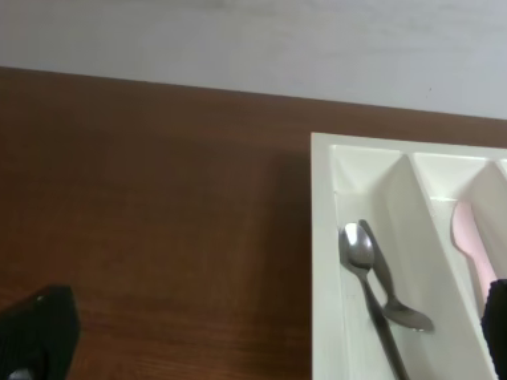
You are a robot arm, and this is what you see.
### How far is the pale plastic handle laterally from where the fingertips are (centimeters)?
right: 16 centimeters

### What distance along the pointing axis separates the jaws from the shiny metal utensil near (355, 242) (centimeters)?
21 centimeters

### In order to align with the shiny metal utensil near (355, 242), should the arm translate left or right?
right

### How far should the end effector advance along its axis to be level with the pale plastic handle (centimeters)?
24 centimeters

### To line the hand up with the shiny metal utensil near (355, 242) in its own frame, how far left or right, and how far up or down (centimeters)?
right: 6 centimeters; down: 15 centimeters

